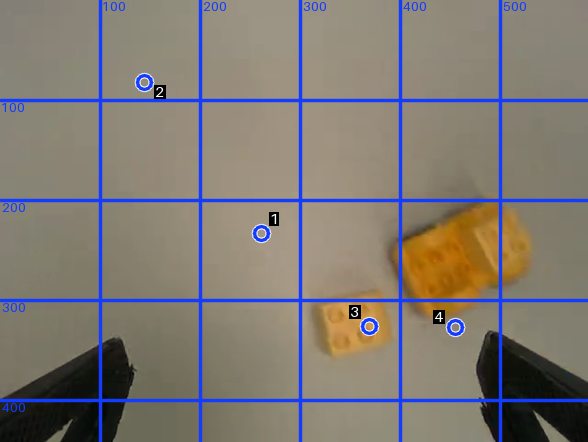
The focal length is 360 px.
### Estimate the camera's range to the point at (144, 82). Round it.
24 centimeters

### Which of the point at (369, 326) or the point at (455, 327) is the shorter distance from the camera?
The point at (369, 326)

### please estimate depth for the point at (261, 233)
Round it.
24 centimeters

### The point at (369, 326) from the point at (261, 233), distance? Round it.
9 centimeters

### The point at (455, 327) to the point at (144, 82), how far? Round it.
28 centimeters

